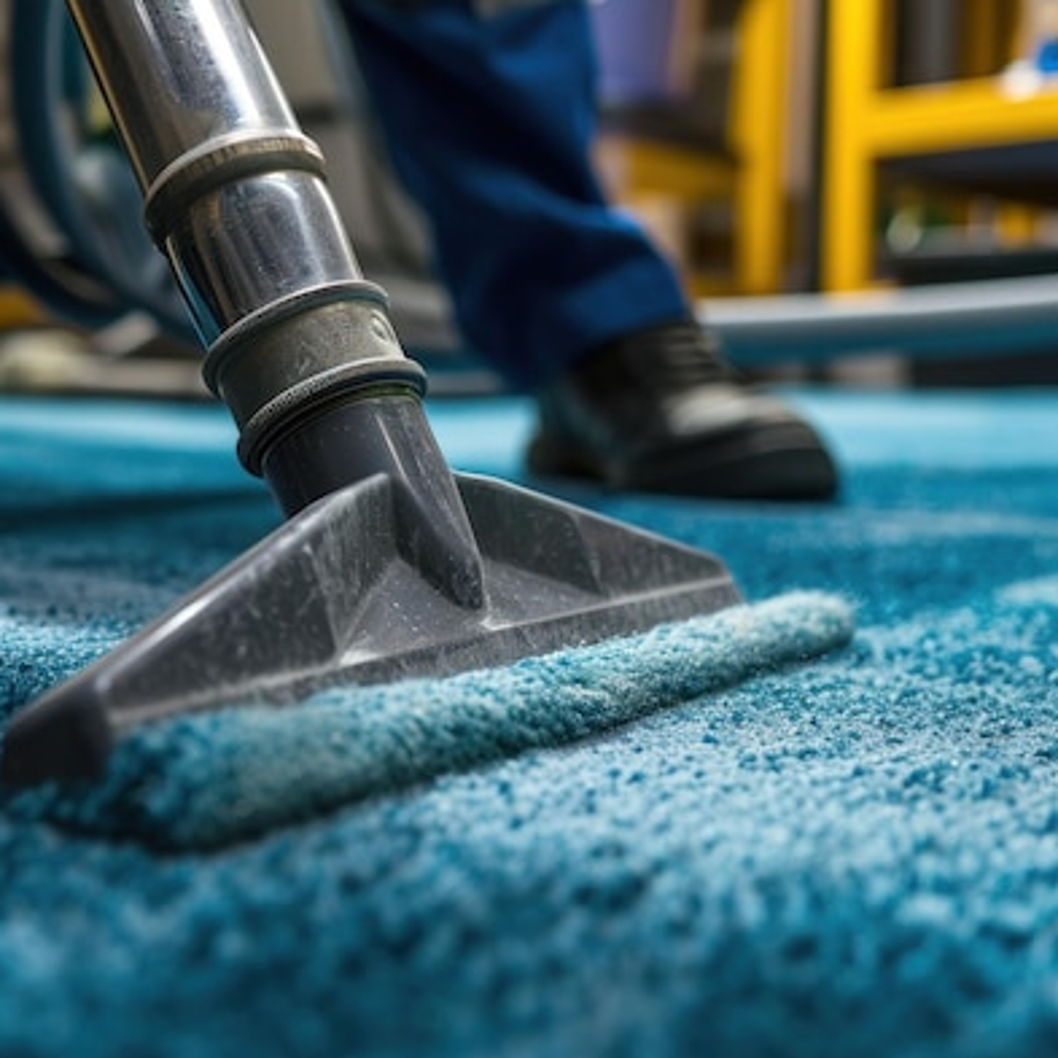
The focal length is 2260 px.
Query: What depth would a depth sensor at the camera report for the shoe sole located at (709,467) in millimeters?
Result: approx. 1464 millimeters
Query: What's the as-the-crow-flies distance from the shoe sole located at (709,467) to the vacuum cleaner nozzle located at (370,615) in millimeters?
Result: approx. 678 millimeters
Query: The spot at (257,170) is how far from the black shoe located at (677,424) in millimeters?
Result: approx. 656 millimeters
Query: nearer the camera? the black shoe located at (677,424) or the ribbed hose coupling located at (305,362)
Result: the ribbed hose coupling
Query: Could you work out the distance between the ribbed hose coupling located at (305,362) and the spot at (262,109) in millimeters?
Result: approx. 104 millimeters
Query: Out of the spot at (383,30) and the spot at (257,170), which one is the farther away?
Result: the spot at (383,30)
